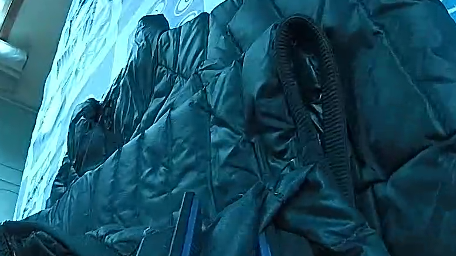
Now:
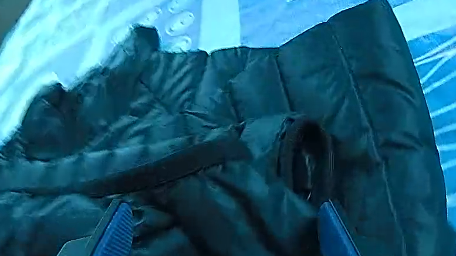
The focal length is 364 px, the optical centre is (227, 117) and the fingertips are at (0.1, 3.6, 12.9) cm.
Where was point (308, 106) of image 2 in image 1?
[297, 11]
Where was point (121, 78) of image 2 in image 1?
[141, 69]
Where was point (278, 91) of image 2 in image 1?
[271, 12]
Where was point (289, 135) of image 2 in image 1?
[277, 40]
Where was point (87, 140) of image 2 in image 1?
[126, 137]
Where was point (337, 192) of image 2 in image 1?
[344, 77]
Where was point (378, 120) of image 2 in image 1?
out of view
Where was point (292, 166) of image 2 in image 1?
[293, 71]
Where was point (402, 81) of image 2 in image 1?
out of view
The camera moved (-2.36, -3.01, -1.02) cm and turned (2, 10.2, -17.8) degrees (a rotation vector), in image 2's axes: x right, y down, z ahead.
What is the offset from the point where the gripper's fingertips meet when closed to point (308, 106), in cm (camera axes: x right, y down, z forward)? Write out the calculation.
In image 1: (297, 11)
Lens distortion: small
Without the rotation = (297, 11) rotated by (-2, -10.2, 17.8) degrees = (258, 43)
Parallax in y = 43 − 106 = -63 px
Pixels from centre = 43 − 117 = -74 px
Depth = (focal length × move down − pixels from centre × move ahead) ÷ parallax = (364 × (-3.01) − (-74) × (-1.02)) ÷ (-63) = (-1095.64 − 75.48) ÷ (-63) = -1171.12 ÷ (-63) = 18.6 cm
Right of the camera = (x − centre x) × depth ÷ focal length = (308 − 227) × 18.6 ÷ 364 = 4.1 cm
Down from the camera = (y − centre y) × depth ÷ focal length = (106 − 117) × 18.6 ÷ 364 = -0.6 cm
From the fingertips = (right, down, depth) − fingertips = (4.1, -0.6, 18.6) − (0.1, 3.6, 12.9) = (4.0, -4.2, 5.7) cm
Would closing now pinch that exact spot? no
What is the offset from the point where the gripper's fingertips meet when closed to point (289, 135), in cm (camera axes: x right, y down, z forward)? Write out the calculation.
In image 1: (277, 40)
Lens distortion: small
Without the rotation = (277, 40) rotated by (-2, -10.2, 17.8) degrees = (232, 63)
Parallax in y = 63 − 135 = -72 px
Pixels from centre = 63 − 117 = -54 px
Depth = (focal length × move down − pixels from centre × move ahead) ÷ parallax = (364 × (-3.01) − (-54) × (-1.02)) ÷ (-72) = (-1095.64 − 55.08) ÷ (-72) = -1150.72 ÷ (-72) = 16.0 cm
Right of the camera = (x − centre x) × depth ÷ focal length = (289 − 227) × 16.0 ÷ 364 = 2.7 cm
Down from the camera = (y − centre y) × depth ÷ focal length = (135 − 117) × 16.0 ÷ 364 = 0.8 cm
From the fingertips = (right, down, depth) − fingertips = (2.7, 0.8, 16.0) − (0.1, 3.6, 12.9) = (2.6, -2.8, 3.1) cm
Would closing now pinch that exact spot? no
